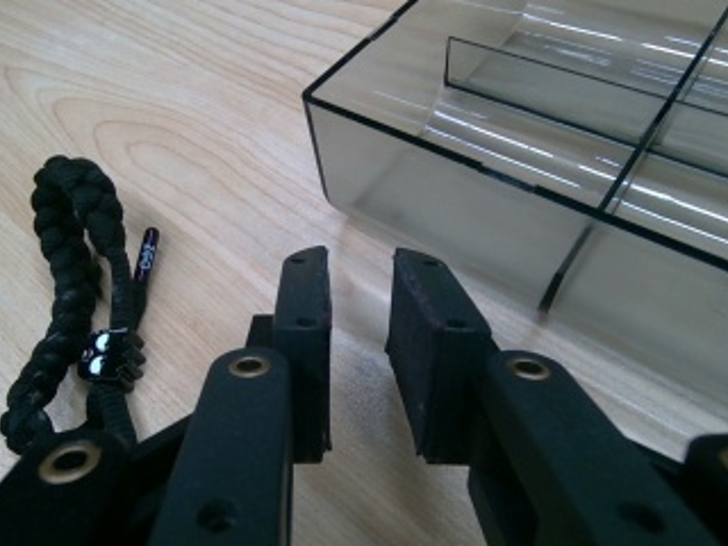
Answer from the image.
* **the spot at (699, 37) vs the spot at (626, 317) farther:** the spot at (699, 37)
